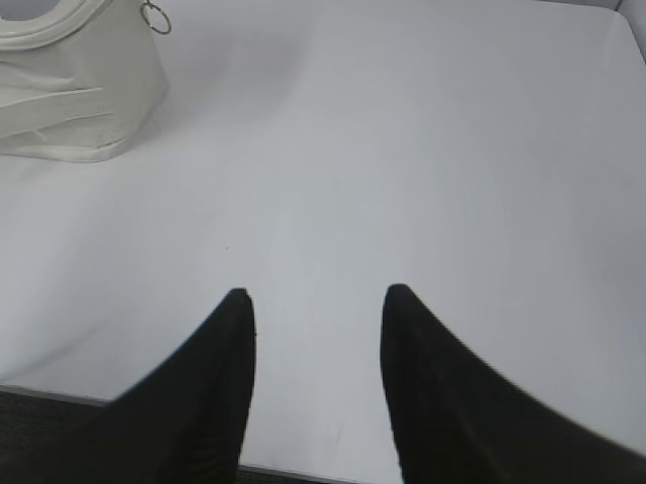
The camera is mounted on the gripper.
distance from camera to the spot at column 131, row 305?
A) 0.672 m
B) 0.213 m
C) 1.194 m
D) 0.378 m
D
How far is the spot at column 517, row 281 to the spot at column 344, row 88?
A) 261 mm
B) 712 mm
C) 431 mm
A
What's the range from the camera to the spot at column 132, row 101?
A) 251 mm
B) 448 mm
B
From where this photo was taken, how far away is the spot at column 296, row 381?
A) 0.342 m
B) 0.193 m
A
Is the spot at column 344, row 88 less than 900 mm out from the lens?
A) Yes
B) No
A
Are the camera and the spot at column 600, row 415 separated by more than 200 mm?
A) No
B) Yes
B
